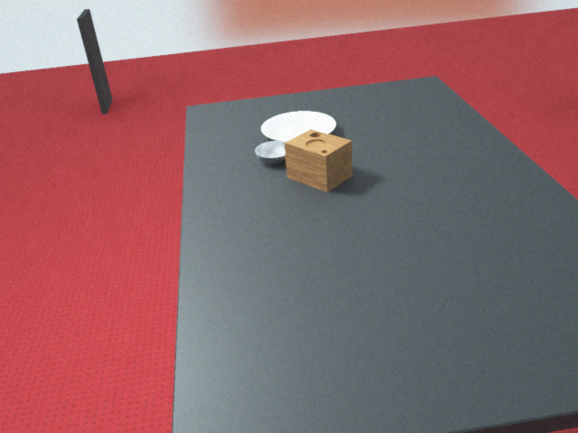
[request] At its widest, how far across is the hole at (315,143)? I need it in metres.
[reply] 0.039
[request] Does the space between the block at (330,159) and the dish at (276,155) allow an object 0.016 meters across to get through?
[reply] yes
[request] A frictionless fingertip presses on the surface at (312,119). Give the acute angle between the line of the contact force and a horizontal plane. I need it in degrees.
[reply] 59
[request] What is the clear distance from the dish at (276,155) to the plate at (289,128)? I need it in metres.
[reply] 0.007
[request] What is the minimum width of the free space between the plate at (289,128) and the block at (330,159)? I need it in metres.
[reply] 0.059
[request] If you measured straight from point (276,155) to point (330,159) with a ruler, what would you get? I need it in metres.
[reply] 0.196
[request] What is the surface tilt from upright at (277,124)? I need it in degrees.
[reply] 59
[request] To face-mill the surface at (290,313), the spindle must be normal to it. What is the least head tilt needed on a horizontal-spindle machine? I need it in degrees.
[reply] 90
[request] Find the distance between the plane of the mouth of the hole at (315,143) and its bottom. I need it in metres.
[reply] 0.004
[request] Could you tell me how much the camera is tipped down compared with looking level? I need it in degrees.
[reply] 32
